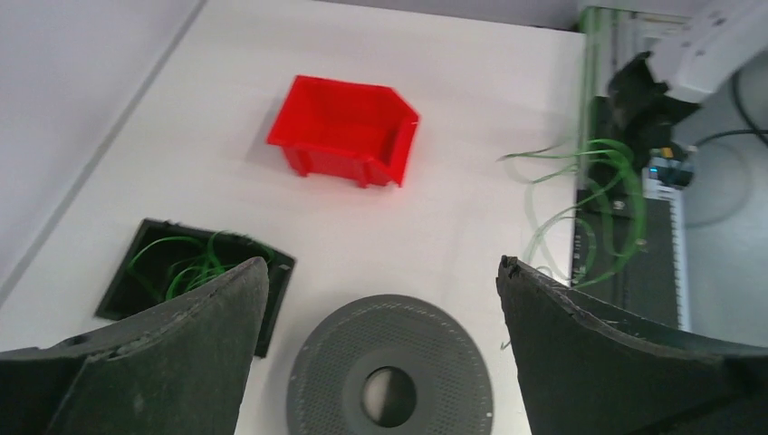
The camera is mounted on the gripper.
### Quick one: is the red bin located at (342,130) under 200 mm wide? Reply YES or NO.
YES

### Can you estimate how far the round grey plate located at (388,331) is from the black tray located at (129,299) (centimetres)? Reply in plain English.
From the black tray located at (129,299) to the round grey plate located at (388,331) it is 29.6 cm.

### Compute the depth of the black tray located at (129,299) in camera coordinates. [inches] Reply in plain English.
Looking through the camera, the black tray located at (129,299) is about 17.2 in away.

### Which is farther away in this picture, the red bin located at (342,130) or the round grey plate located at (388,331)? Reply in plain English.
Of the red bin located at (342,130) and the round grey plate located at (388,331), the camera is farther from the red bin.

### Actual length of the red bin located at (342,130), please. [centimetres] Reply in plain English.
At its longest, the red bin located at (342,130) measures roughly 18.3 cm.

